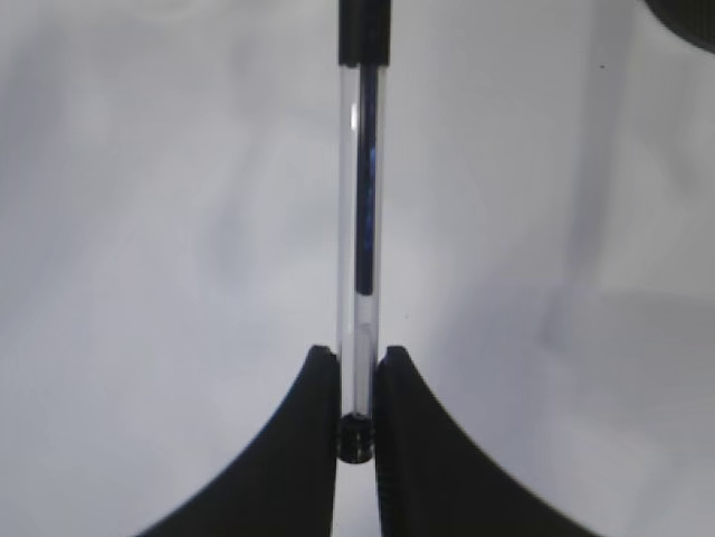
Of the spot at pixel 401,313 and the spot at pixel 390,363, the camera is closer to the spot at pixel 390,363.
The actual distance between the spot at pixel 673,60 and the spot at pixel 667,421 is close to 5.0 inches.
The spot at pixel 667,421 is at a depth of 8.0 inches.
